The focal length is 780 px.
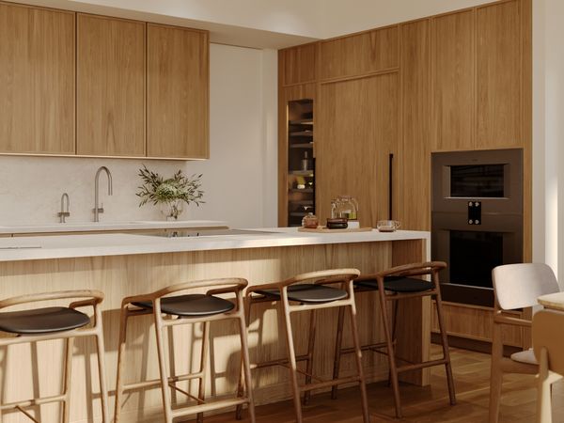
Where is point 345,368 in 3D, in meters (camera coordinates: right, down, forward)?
(0.39, 0.97, 4.80)

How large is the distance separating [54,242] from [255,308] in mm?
1215

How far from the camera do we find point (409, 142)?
6.27 m

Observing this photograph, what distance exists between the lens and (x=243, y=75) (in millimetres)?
7434

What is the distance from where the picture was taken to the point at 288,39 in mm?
7070

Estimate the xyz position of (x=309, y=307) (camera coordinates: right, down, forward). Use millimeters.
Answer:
(135, 470, 3787)

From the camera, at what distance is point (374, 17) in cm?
657

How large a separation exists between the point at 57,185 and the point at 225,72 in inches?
76.6

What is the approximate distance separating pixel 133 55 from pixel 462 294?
3.23m

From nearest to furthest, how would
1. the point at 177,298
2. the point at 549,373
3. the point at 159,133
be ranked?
the point at 549,373 < the point at 177,298 < the point at 159,133

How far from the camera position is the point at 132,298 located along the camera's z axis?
3.56m

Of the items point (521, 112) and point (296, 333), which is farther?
point (521, 112)

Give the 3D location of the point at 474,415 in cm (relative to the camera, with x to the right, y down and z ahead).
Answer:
(103, 110, 418)

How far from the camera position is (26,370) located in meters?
3.57

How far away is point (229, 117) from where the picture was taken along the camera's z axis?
738 centimetres

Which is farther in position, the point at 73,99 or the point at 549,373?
the point at 73,99

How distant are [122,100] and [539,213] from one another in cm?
333

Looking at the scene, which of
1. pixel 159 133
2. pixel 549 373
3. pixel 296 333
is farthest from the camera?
pixel 159 133

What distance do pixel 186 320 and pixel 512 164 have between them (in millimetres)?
3083

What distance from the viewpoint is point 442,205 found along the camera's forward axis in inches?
237

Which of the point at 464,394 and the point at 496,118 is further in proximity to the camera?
the point at 496,118

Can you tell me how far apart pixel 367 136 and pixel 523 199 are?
5.35 ft

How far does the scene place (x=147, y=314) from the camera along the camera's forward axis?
146 inches
